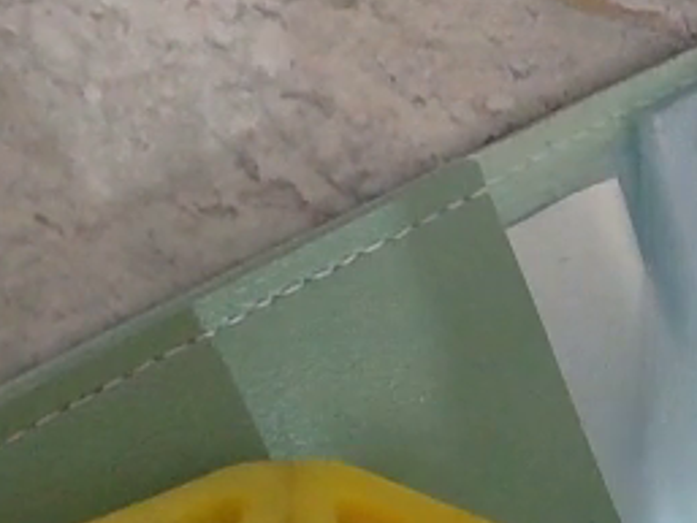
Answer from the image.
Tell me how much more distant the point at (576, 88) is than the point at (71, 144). 24 mm
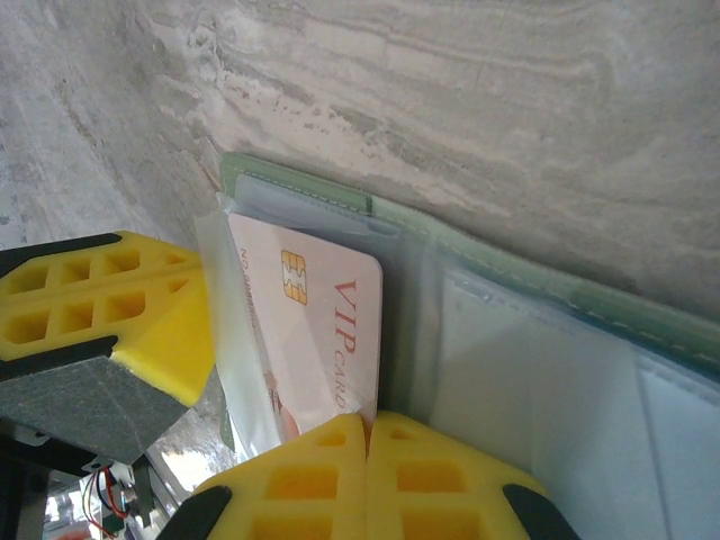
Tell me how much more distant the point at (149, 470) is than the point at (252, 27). 213 mm
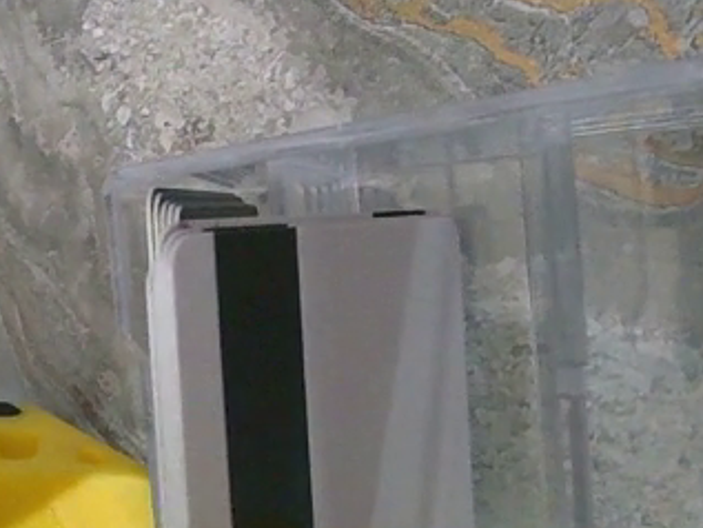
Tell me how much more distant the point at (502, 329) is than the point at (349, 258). 42 mm
